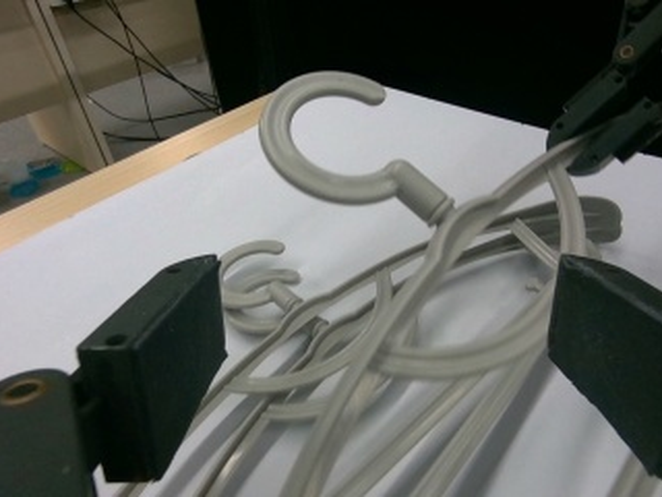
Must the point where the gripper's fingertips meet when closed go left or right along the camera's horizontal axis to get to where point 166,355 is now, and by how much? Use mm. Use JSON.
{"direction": "left", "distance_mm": 42}

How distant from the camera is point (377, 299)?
0.28m

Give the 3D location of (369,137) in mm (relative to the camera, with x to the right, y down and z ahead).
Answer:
(42, -120, 482)

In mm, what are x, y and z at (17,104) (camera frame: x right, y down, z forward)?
(-953, -439, 1393)

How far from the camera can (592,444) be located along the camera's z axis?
0.736ft

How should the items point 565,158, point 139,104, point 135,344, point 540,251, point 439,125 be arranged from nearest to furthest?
point 135,344
point 565,158
point 540,251
point 439,125
point 139,104

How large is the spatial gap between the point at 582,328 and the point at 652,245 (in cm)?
31.0

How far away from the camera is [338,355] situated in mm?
252

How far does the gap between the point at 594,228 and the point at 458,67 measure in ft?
2.59

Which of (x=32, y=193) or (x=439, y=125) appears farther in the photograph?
(x=32, y=193)

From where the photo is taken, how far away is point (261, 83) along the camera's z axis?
146.6 cm

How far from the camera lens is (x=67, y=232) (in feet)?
1.26

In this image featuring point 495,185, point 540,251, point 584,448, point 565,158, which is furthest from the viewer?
point 495,185

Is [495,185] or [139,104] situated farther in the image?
[139,104]

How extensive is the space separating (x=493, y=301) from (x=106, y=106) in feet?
7.01

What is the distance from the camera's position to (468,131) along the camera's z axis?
1.576ft

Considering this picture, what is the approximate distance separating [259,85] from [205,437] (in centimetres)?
140.0

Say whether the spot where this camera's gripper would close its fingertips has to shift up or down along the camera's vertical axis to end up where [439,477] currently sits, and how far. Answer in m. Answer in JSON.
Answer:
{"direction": "down", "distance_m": 0.105}

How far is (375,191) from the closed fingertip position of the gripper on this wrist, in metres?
0.06

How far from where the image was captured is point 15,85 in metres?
1.36

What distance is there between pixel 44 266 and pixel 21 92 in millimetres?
1344

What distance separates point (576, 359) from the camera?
9.0 centimetres

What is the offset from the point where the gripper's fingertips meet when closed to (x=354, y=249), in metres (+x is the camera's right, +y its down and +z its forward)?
(0.004, -0.006, 0.237)

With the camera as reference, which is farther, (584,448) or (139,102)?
(139,102)

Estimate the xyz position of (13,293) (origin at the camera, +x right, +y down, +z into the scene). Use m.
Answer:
(-0.231, 0.032, 0.334)

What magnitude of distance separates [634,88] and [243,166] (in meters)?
0.35

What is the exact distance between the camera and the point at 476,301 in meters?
0.30
